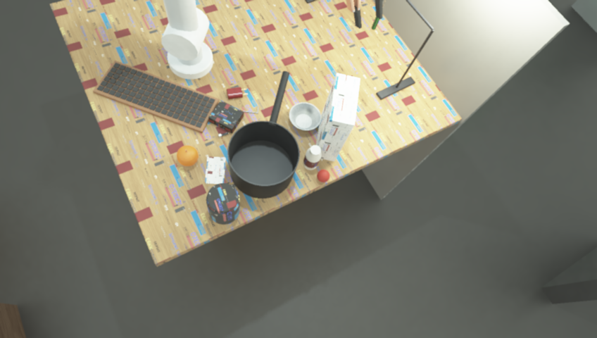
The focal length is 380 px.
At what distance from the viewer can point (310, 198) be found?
2053 millimetres

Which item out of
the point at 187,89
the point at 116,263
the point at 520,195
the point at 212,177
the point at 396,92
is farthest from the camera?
the point at 520,195

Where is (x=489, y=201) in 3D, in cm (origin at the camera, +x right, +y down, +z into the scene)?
(111.6, 18.7, 220.6)

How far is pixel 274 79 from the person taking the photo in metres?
1.285

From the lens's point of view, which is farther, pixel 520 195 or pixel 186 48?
pixel 520 195

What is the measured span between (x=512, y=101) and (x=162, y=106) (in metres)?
2.323

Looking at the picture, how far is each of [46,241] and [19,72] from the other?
1011mm

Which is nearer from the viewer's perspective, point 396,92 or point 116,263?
point 396,92

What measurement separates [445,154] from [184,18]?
1.767 m

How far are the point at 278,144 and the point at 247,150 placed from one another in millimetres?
98

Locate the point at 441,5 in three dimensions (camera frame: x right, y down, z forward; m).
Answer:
(0.461, -0.526, 1.215)

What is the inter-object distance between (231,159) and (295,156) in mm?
192

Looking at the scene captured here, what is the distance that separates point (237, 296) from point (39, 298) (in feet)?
2.863

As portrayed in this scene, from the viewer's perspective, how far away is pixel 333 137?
1060 millimetres

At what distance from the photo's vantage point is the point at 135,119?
1.154 m

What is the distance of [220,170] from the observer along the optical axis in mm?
1126

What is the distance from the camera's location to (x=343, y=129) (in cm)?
101.5

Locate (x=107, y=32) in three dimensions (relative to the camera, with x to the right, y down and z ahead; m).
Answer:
(-0.639, -0.456, 1.264)

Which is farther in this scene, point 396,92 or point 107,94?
point 396,92

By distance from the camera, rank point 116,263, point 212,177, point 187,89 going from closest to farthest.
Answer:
point 212,177 → point 187,89 → point 116,263

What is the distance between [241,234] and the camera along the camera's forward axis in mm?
1924

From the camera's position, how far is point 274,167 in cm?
115.3

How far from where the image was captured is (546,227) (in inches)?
86.28
